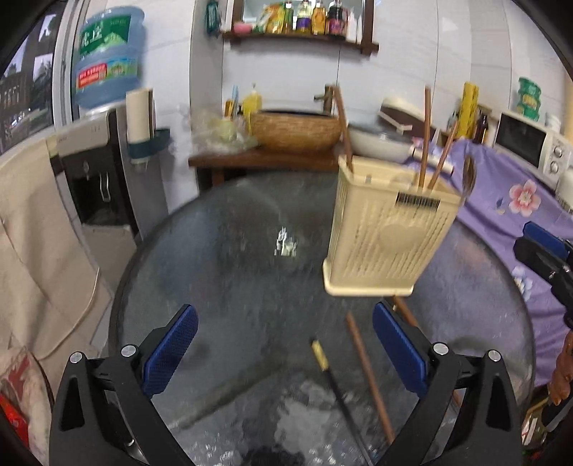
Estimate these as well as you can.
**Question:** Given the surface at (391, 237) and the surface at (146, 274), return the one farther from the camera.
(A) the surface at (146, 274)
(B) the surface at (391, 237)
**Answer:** (A)

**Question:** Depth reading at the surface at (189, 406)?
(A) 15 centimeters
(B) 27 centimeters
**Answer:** (A)

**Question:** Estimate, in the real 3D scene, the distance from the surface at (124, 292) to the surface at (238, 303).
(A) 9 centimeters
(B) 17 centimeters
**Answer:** (B)

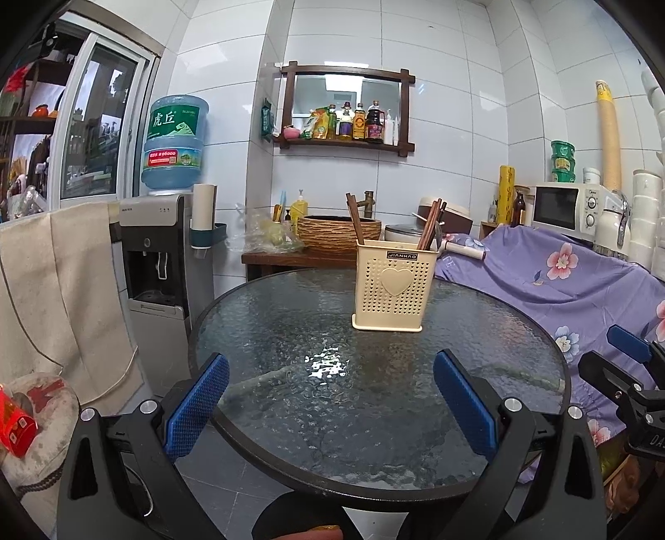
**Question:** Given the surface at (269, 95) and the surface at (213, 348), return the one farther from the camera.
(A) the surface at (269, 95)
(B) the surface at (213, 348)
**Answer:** (A)

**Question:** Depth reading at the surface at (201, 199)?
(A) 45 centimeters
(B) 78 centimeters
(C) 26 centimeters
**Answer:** (B)

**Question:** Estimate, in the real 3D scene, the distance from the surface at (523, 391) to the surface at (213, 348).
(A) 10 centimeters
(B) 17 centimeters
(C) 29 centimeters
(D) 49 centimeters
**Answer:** (D)

